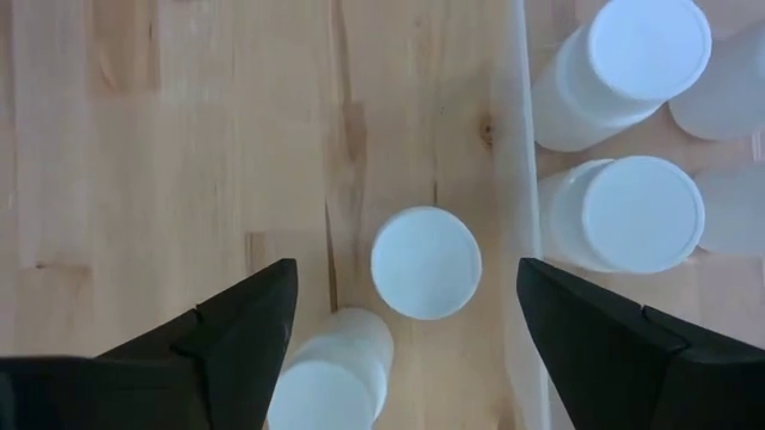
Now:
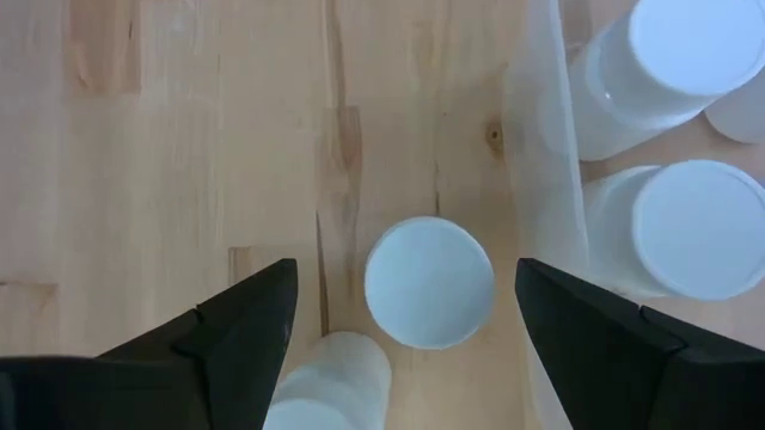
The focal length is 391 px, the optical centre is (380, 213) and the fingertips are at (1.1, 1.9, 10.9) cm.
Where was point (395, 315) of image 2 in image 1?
[397, 290]
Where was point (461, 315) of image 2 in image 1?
[453, 290]
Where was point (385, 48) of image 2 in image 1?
[387, 47]
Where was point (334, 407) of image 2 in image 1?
[345, 368]
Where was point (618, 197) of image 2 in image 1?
[577, 188]
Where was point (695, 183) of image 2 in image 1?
[639, 177]
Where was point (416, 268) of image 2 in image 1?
[415, 251]
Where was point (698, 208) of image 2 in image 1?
[640, 198]
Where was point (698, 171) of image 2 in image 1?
[639, 166]
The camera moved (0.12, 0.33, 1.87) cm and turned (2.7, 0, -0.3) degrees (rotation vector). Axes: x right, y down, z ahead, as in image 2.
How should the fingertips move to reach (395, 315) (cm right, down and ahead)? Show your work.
In image 1: (397, 290)
Lens distortion: small
With the camera's turn undone = (397, 290) rotated by (-2.7, 0, 0.3) degrees = (397, 309)
Shift in y = 309 - 315 = -6 px, too small to triangulate
Depth: about 10.6 cm
Right of the camera = (x - centre x) * depth / focal length = (395 - 380) * 10.6 / 391 = 0.4 cm
Down from the camera = (y - centre y) * depth / focal length = (315 - 213) * 10.6 / 391 = 2.8 cm
From the fingertips = (right, down, depth) - fingertips = (0.4, 2.8, 10.6) - (1.1, 1.9, 10.9) = (-0.7, 0.9, -0.3) cm
Between the fingers? yes
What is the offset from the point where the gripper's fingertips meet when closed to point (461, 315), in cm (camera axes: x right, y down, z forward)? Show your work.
In image 1: (453, 290)
Lens distortion: small
With the camera's turn undone = (453, 290) rotated by (-2.7, 0, 0.3) degrees = (453, 310)
Shift in x = 453 - 461 = -8 px, too small to triangulate
Depth: about 10.4 cm
Right of the camera = (x - centre x) * depth / focal length = (461 - 380) * 10.4 / 391 = 2.2 cm
Down from the camera = (y - centre y) * depth / focal length = (315 - 213) * 10.4 / 391 = 2.7 cm
From the fingertips = (right, down, depth) - fingertips = (2.2, 2.7, 10.4) - (1.1, 1.9, 10.9) = (1.1, 0.8, -0.5) cm
Between the fingers? yes
